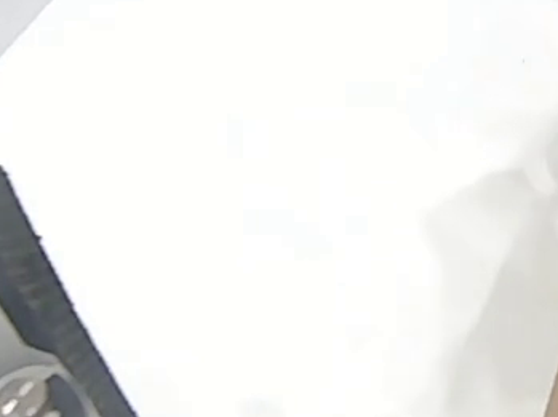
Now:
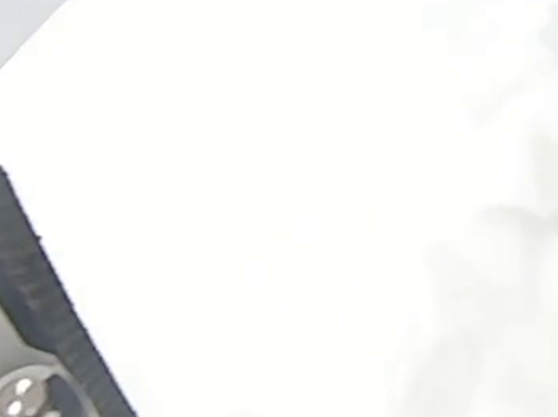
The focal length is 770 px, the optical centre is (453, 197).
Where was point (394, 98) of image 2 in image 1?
[384, 96]
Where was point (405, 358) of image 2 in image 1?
[400, 363]
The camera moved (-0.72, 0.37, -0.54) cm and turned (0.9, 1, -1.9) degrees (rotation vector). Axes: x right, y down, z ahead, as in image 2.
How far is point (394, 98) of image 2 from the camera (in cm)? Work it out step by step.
Same point in image 1: (384, 96)
Lens distortion: small
Without the rotation = (384, 96) rotated by (-0.9, -1, 1.9) degrees = (374, 106)
Disparity in x = 374 - 394 = -20 px
Pixels from centre = 374 - 453 = -79 px
Depth = (focal length · move right - pixels from centre · move ahead) / disparity = (770 · (-0.72) - (-79) · (-0.54)) / (-20) = (-554.4 - 42.66) / (-20) = -597.06 / (-20) = 29.9 cm
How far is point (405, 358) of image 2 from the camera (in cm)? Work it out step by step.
Same point in image 1: (400, 363)
Lens distortion: small
Without the rotation = (400, 363) rotated by (-0.9, -1, 1.9) degrees = (381, 374)
Disparity in x = 381 - 405 = -24 px
Pixels from centre = 381 - 453 = -72 px
Depth = (focal length · move right - pixels from centre · move ahead) / disparity = (770 · (-0.72) - (-72) · (-0.54)) / (-24) = (-554.4 - 38.88) / (-24) = -593.28 / (-24) = 24.7 cm
